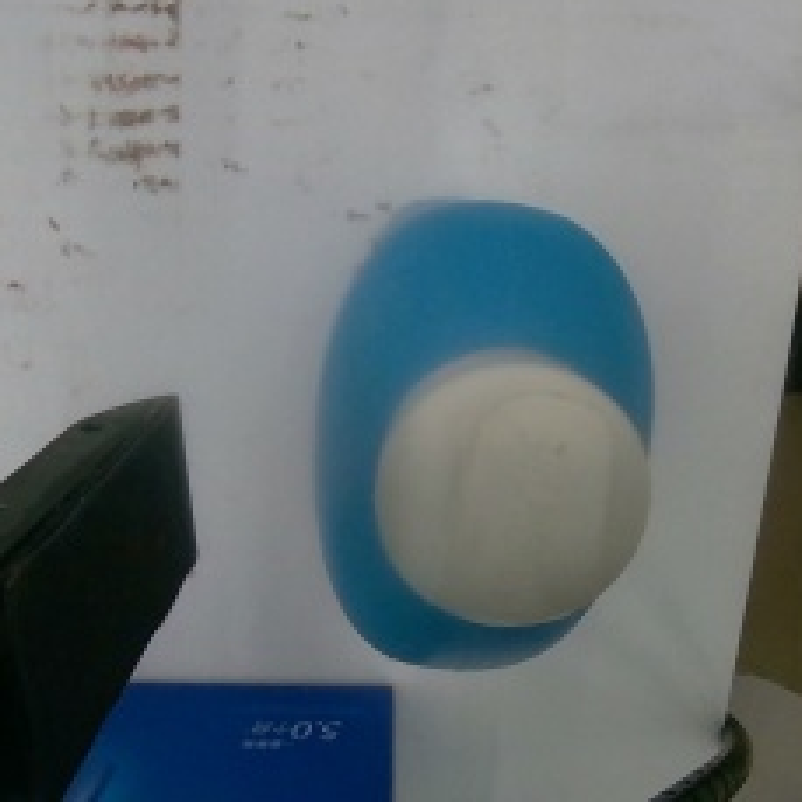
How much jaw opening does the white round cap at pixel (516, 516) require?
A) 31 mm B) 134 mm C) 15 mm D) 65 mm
A
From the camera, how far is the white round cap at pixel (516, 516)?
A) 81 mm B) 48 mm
A
